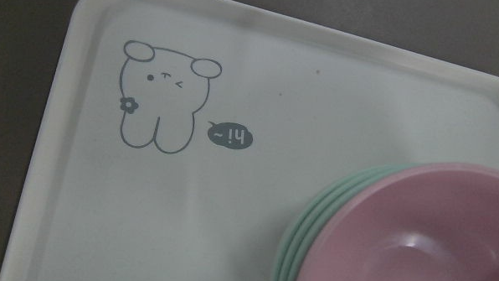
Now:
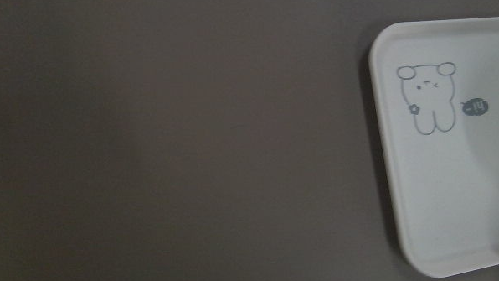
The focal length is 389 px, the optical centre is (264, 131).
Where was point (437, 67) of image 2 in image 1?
[192, 61]
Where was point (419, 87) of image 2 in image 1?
[150, 78]
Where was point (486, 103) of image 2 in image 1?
[249, 136]
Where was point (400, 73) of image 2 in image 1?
[129, 48]
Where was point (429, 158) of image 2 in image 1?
[122, 181]
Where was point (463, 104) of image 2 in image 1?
[212, 125]
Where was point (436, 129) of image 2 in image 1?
[153, 144]
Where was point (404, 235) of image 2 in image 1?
[17, 276]
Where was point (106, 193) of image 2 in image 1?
out of view
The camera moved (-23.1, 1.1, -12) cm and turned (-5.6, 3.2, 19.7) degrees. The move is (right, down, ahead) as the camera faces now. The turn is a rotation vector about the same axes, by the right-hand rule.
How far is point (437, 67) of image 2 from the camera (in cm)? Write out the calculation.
Match in image 1: (192, 61)
Lens distortion: small
Without the rotation = (192, 61) rotated by (5.6, -3.2, -19.7) degrees = (141, 54)
Disparity in x = 141 - 437 = -296 px
Pixels from centre = 141 - 264 = -123 px
Depth = (focal length * move right - pixels from centre * move ahead) / disparity = (389 * (-23.1) - (-123) * (-12)) / (-296) = (-8985.9 - 1476) / (-296) = -10461.9 / (-296) = 35.3 cm
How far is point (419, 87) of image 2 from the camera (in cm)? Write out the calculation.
Match in image 1: (150, 78)
Lens distortion: small
Without the rotation = (150, 78) rotated by (5.6, -3.2, -19.7) degrees = (106, 85)
Disparity in x = 106 - 419 = -313 px
Pixels from centre = 106 - 264 = -158 px
Depth = (focal length * move right - pixels from centre * move ahead) / disparity = (389 * (-23.1) - (-158) * (-12)) / (-313) = (-8985.9 - 1896) / (-313) = -10881.9 / (-313) = 34.8 cm
